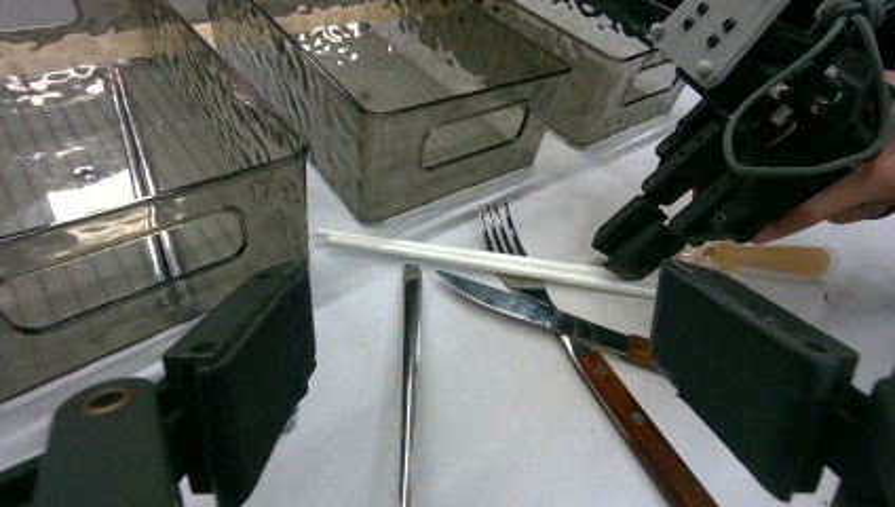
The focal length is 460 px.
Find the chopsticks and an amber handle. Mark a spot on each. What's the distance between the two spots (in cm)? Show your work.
Chopsticks: pixel (454, 254), depth ≈ 26.7 cm
Amber handle: pixel (765, 258), depth ≈ 30.1 cm
Gap in the image plane ≈ 20.6 cm
Depth gap = 30.1 - 26.7 = 3.4 cm
Straight-line distance = √(gap in the image plane² + depth gap²) = √(20.6² + 3.4²) = 20.9 cm
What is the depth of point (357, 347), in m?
0.221
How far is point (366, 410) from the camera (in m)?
0.200
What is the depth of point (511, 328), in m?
0.242
